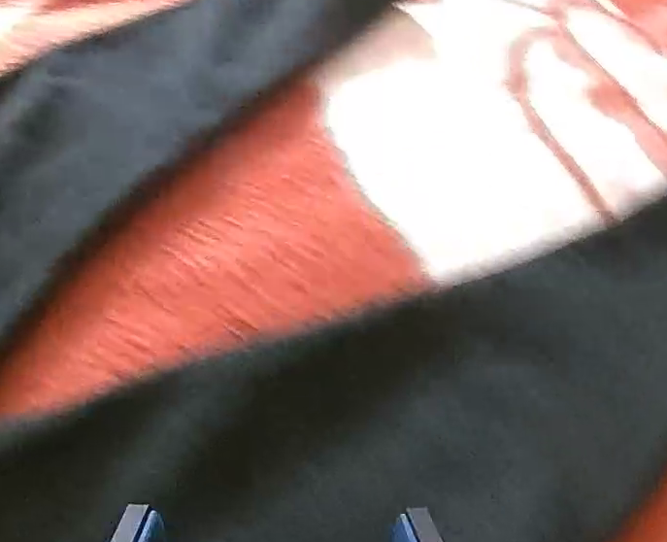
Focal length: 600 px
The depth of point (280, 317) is 25.1 cm.
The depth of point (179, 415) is 19.0 cm.
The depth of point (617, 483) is 23.5 cm.
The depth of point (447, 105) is 38.4 cm.
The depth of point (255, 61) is 33.9 cm.
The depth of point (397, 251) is 29.2 cm.
